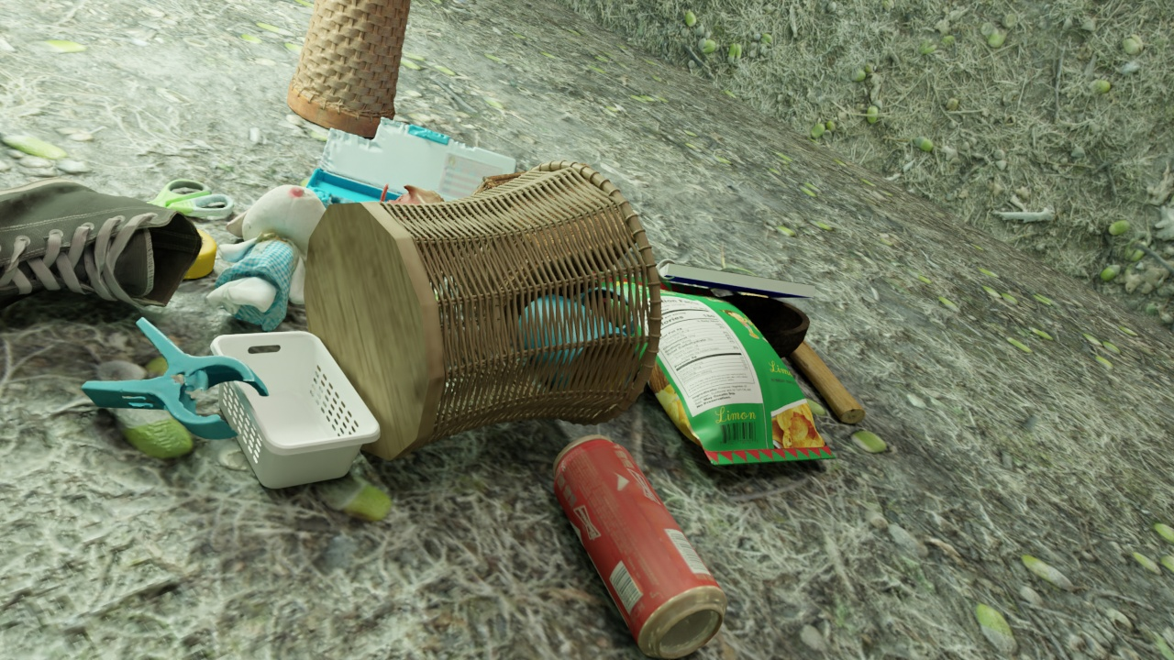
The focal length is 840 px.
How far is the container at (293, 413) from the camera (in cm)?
60.3
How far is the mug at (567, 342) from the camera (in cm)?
81.3
